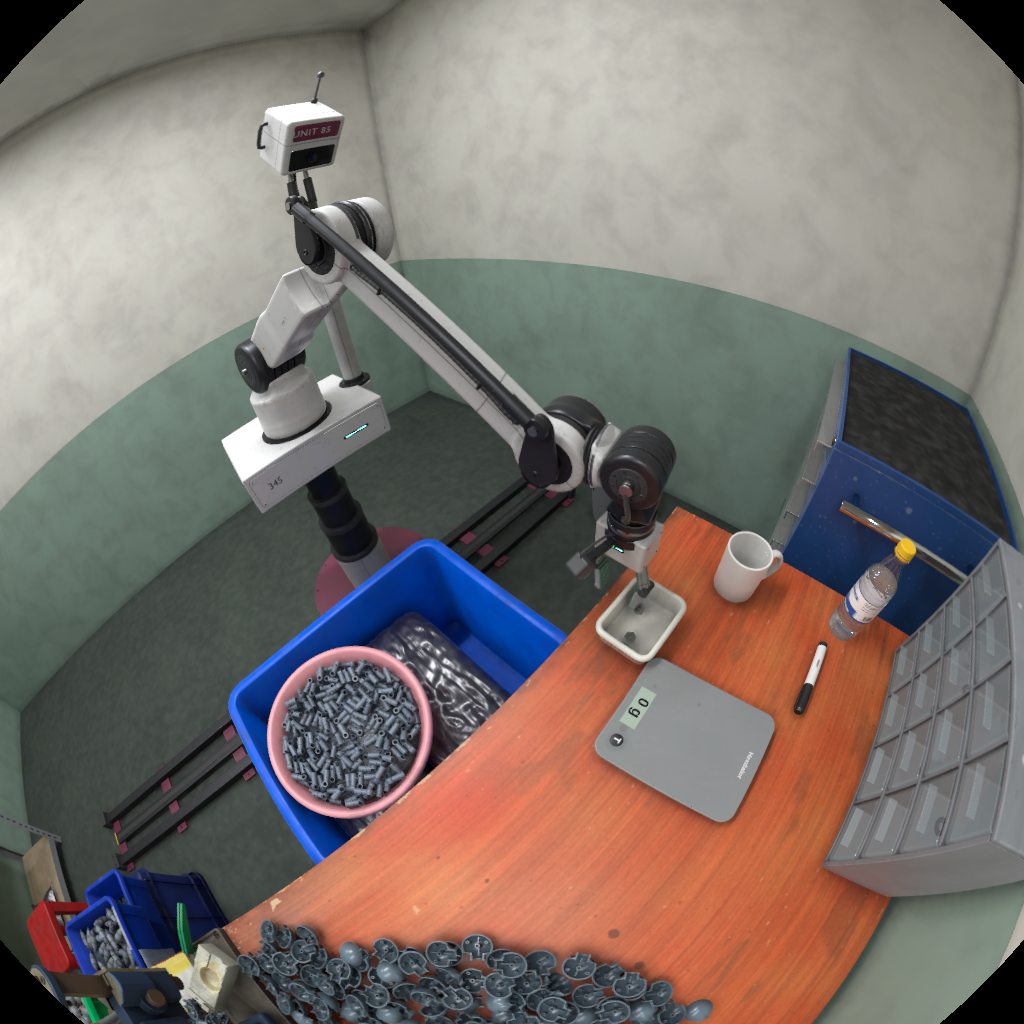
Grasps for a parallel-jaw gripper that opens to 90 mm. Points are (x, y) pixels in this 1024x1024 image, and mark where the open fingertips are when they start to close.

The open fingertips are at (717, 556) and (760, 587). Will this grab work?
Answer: Yes

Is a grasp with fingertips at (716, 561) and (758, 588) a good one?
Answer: Yes

